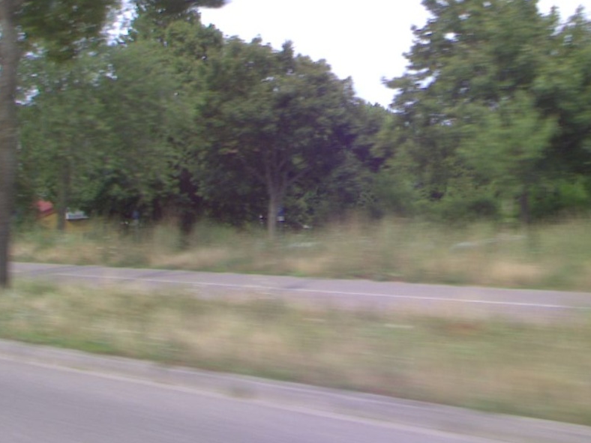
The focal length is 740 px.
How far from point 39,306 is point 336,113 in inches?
920

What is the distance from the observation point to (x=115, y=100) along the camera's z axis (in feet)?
86.3

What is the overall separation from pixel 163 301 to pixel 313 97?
22426mm

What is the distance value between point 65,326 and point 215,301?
214cm

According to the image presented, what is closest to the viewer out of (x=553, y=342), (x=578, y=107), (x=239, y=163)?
(x=553, y=342)

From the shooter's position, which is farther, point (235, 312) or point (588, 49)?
point (588, 49)

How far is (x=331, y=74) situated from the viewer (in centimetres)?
3381

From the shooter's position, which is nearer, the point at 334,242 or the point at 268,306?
the point at 268,306

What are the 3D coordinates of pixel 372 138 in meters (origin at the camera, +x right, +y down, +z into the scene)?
(3.61, -3.71, 33.72)

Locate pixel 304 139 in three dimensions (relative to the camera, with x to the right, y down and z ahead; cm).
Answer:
(44, -338, 3144)

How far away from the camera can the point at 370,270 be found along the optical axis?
13.4 meters

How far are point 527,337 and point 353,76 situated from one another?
30.1 meters

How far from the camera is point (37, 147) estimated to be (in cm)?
2356

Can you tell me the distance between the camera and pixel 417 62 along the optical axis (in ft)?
91.9

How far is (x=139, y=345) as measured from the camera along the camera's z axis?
7446 millimetres

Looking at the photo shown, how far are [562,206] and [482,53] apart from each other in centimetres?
1065

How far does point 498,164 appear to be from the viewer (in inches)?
623

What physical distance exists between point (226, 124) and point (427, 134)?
8.94m

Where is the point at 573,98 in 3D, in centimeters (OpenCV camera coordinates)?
(899, -381, 2304)

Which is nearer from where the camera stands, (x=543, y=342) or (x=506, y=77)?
(x=543, y=342)

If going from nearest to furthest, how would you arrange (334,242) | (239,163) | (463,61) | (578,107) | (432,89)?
(334,242) < (578,107) < (463,61) < (432,89) < (239,163)

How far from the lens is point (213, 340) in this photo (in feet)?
23.8

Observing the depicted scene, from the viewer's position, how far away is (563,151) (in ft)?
89.3
